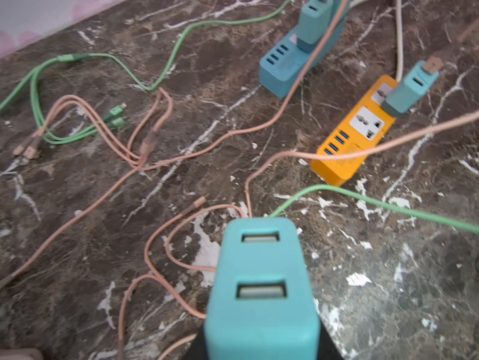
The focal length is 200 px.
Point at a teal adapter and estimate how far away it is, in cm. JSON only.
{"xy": [262, 320], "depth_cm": 4.4}
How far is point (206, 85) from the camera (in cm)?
30.3
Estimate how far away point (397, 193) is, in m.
0.261
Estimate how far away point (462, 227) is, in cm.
24.9
